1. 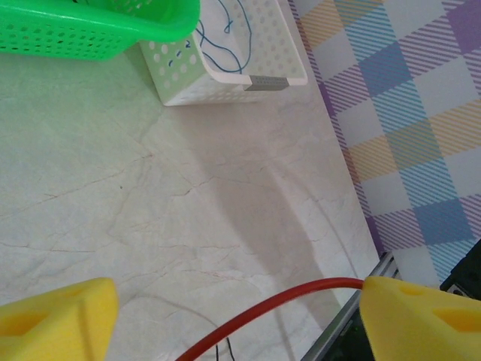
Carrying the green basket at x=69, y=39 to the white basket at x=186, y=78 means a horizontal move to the right in the frame.
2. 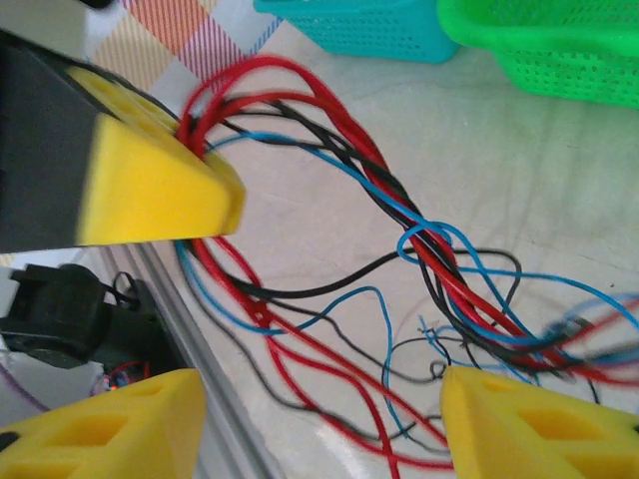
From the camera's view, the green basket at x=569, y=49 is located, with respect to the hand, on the right.
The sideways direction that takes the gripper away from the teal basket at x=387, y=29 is left.
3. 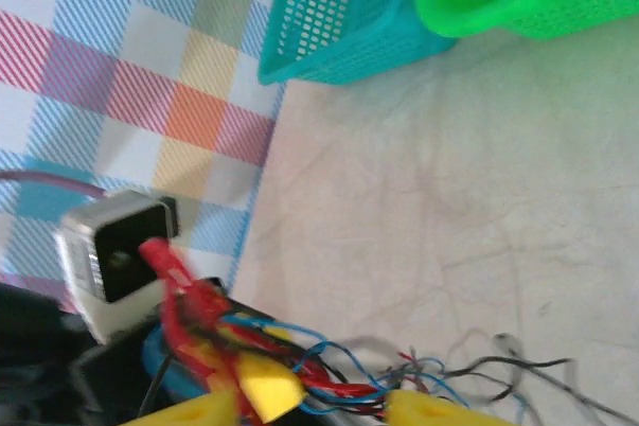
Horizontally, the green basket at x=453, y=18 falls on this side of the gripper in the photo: right
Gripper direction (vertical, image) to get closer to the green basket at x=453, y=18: up.
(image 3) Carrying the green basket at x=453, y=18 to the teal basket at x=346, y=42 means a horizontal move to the left in the frame.
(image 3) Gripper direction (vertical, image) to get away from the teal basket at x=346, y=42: down.
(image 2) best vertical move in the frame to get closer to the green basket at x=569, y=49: up
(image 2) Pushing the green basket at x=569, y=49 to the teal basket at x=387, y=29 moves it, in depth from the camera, farther
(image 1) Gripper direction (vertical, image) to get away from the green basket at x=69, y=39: down.
